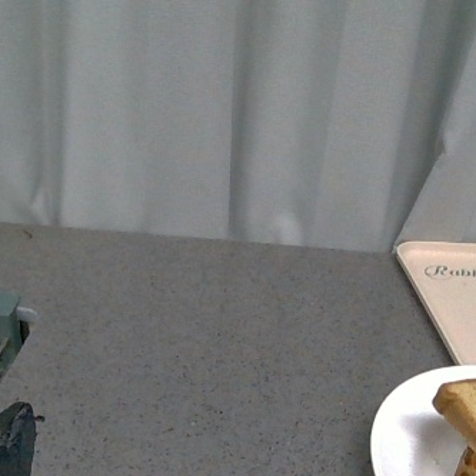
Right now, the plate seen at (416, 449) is 335 mm from the gripper tips.
